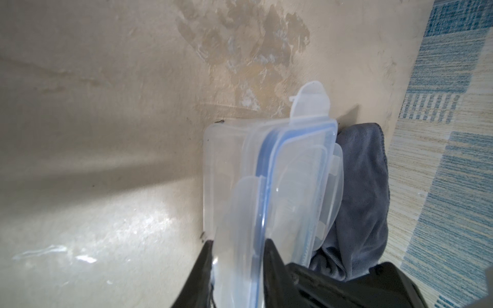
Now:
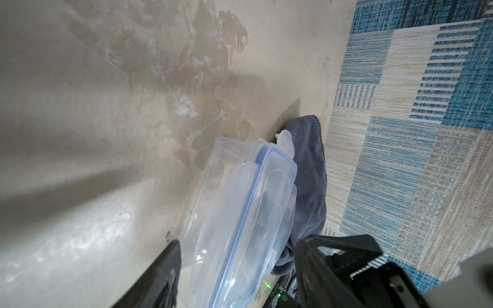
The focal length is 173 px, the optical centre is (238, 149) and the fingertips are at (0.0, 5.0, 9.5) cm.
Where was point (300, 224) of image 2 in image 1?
[354, 241]
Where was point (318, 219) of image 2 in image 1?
[377, 241]
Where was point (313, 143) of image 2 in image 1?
[373, 153]
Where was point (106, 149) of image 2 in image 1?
[189, 127]
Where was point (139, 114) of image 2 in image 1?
[214, 101]
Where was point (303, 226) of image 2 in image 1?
[358, 245]
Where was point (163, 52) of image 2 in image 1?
[238, 49]
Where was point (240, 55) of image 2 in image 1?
[301, 54]
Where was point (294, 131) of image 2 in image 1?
[352, 137]
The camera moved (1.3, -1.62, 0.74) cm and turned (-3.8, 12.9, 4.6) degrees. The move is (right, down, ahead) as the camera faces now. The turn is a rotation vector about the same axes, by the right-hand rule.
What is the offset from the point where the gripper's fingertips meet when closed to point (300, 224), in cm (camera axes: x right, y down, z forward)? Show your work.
Match in image 1: (354, 241)
Lens distortion: small
With the camera's turn undone = (354, 241) rotated by (3.8, -12.9, -4.6) degrees = (307, 211)
Shift in y = 211 − 224 = -13 px
Pixels from centre = 211 − 149 = 62 px
Depth = (focal length × move down − pixels from centre × move ahead) ÷ shift = (173 × (-1.62) − 62 × 0.74) ÷ (-13) = (-280.26 − 45.88) ÷ (-13) = -326.14 ÷ (-13) = 25.1 cm
Right of the camera ≈ 9.1 cm
Down from the camera ≈ 10.2 cm
Offset = (right, down, depth) − fingertips = (9.1, 10.2, 25.1) − (0.0, 5.0, 9.5) = (9.1, 5.2, 15.6) cm
Would the fingertips close on that exact spot? no
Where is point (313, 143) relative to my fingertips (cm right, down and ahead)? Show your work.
Match in image 1: (373, 153)
Lens distortion: small
With the camera's turn undone = (373, 153) rotated by (3.8, -12.9, -4.6) degrees = (319, 134)
Shift in y = 134 − 143 = -9 px, too small to triangulate
Depth by eye ≈ 27.2 cm
Right of the camera = (x − centre x) × depth ÷ focal length = (313 − 238) × 27.2 ÷ 173 = 11.8 cm
Down from the camera = (y − centre y) × depth ÷ focal length = (143 − 149) × 27.2 ÷ 173 = -0.9 cm
Offset = (right, down, depth) − fingertips = (11.8, -0.9, 27.2) − (0.0, 5.0, 9.5) = (11.8, -5.9, 17.7) cm
Would the fingertips close on that exact spot? no
